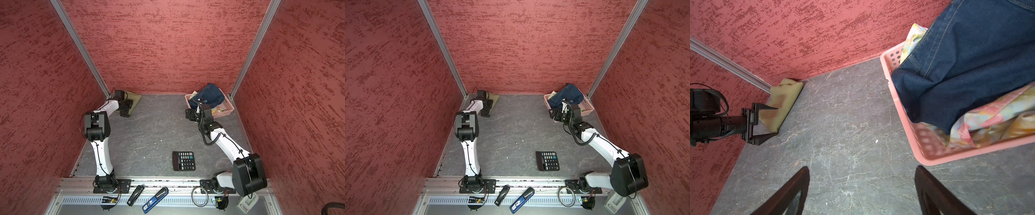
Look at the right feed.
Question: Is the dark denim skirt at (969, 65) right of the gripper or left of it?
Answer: The dark denim skirt at (969, 65) is positioned to the gripper's right.

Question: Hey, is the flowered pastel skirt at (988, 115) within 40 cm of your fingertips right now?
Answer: Yes

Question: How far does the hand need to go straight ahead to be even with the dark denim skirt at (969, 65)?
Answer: Counting only the direction the gripper points, the dark denim skirt at (969, 65) is ahead of the jaw tips by 0.176 m.

